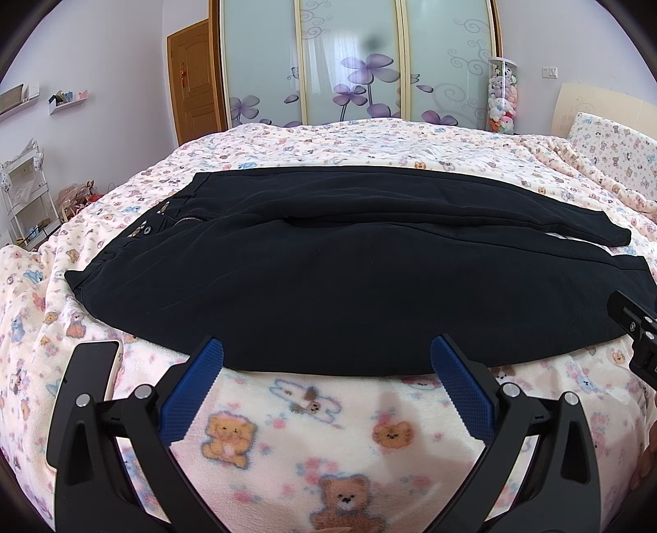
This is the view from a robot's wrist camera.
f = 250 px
Comparing the surface at (369, 171) and the surface at (198, 379), the smaller distance from the camera belongs to the surface at (198, 379).
The distance from the camera to the surface at (154, 153) is 222.8 centimetres.
Comparing the surface at (442, 359) and the surface at (161, 145), the smaller distance from the camera belongs to the surface at (442, 359).
